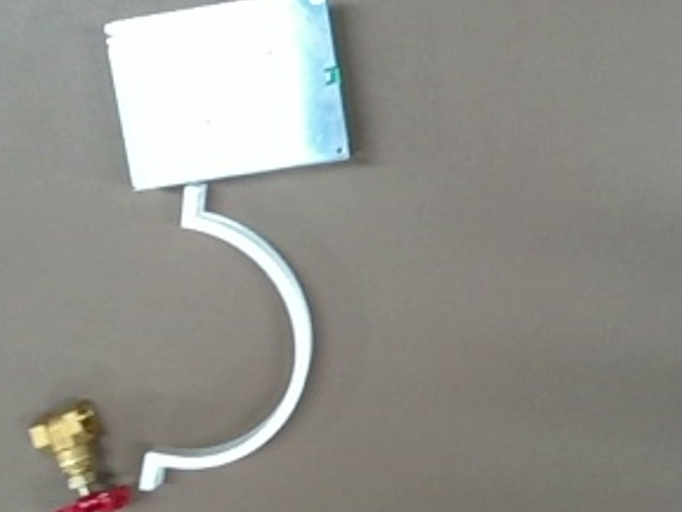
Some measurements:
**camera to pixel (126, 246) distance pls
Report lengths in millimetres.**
Approximately 585 mm.

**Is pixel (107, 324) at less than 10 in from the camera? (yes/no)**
No.

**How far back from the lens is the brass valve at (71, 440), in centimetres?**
Approximately 58.6 cm.

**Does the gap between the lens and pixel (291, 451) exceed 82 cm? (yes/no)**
No.

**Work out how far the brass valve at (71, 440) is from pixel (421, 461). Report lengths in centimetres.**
Approximately 22.4 cm.

